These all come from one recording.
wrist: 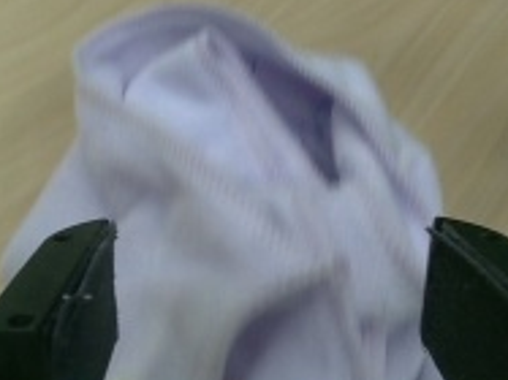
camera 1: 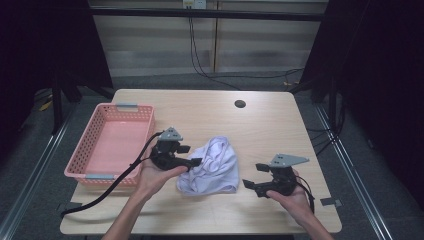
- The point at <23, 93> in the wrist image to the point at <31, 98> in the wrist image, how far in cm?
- 0.5 cm
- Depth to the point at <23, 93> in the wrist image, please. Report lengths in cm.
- 27.1 cm
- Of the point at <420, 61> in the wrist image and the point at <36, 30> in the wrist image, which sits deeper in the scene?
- the point at <420, 61> in the wrist image
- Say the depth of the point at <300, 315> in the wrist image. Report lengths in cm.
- 16.8 cm
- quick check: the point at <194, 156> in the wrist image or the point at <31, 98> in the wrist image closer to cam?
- the point at <194, 156> in the wrist image
